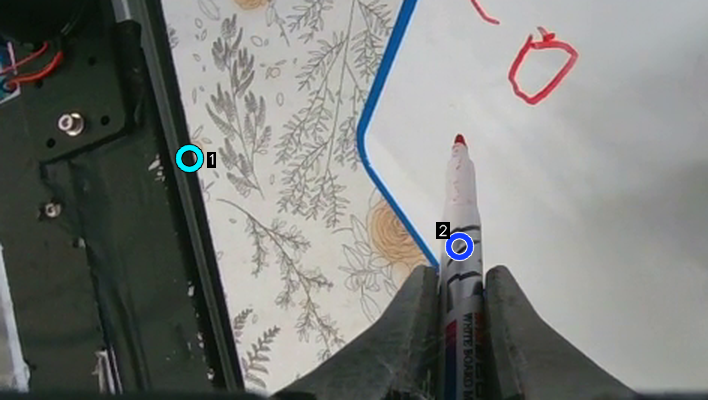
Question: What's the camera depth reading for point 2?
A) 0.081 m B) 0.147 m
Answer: B) 0.147 m

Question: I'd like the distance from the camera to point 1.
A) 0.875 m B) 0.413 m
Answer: B) 0.413 m

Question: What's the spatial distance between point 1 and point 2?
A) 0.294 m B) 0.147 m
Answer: A) 0.294 m

